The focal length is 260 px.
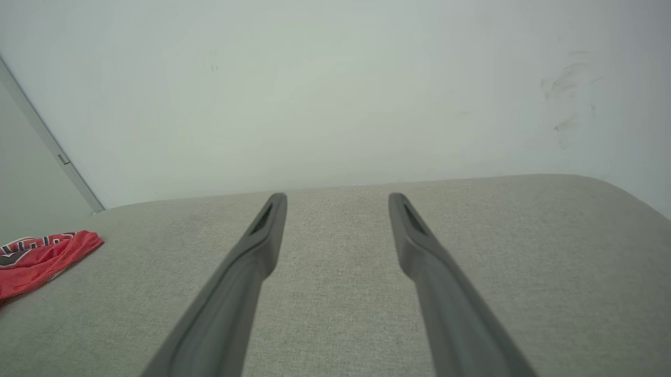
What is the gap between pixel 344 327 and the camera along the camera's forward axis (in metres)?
0.24

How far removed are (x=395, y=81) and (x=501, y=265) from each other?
41.6 cm

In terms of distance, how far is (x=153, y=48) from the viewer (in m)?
0.59

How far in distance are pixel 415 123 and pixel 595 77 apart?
352 mm

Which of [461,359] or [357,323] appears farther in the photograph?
[357,323]

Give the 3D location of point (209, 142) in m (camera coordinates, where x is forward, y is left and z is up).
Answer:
(0.695, 0.339, 0.118)

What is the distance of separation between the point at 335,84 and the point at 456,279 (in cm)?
55.9

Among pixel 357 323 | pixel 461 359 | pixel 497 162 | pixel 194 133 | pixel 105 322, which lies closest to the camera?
pixel 461 359

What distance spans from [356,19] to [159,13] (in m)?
0.44

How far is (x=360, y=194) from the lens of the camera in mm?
451

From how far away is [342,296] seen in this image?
0.27 meters

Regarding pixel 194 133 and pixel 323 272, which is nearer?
pixel 323 272

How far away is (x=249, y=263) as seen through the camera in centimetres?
7.6

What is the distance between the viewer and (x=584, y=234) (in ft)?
0.94

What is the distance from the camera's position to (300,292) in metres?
0.28

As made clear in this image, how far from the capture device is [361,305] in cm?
25.3

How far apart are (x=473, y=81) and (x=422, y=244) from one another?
0.56 metres

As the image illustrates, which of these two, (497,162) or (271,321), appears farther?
(497,162)

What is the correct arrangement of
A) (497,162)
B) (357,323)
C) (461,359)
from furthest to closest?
(497,162)
(357,323)
(461,359)

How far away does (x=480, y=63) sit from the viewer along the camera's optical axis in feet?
1.64

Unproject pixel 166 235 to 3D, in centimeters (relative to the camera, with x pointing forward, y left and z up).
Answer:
(43.3, 28.8, -8.7)

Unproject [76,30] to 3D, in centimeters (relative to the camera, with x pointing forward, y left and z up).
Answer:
(60.2, 65.0, 39.2)

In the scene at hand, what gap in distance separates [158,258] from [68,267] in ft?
0.59
